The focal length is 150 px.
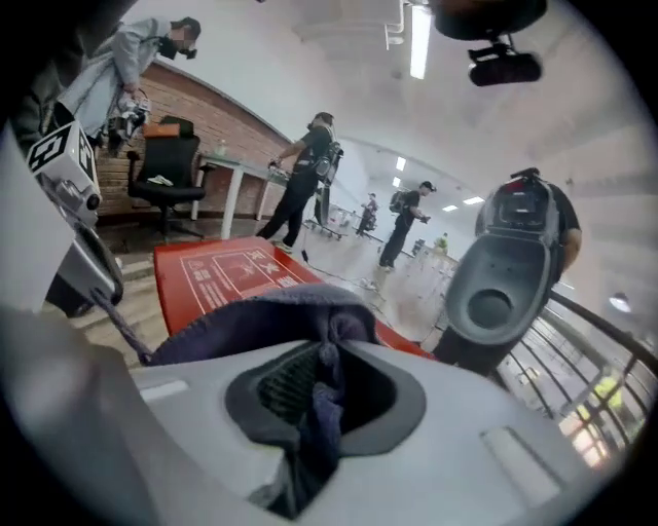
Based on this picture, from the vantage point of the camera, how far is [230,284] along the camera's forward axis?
6.38 inches

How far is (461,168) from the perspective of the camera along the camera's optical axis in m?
2.164

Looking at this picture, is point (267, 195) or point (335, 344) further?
point (267, 195)

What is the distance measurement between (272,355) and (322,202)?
62.74 inches

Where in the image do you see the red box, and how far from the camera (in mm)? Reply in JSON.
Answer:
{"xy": [221, 272], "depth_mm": 171}

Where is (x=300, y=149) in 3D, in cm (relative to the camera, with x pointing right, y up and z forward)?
(-27.9, 104.4, 124.5)

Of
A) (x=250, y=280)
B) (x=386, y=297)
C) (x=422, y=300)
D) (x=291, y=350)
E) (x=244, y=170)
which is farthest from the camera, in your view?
(x=422, y=300)

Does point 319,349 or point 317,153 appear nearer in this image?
point 319,349

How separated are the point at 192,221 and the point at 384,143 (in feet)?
11.244

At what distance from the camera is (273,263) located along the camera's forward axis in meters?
0.238

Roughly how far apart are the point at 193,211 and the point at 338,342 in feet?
7.224

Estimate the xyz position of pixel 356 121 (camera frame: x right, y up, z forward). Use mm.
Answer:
(528, 2916, 2560)

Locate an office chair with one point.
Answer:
(166, 164)

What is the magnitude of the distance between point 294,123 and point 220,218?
1908mm

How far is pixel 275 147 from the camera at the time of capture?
2.071 m

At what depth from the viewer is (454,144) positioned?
6.732 ft

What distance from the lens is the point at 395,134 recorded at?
7.881ft

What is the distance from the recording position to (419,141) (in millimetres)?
2289

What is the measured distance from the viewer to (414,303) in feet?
6.217
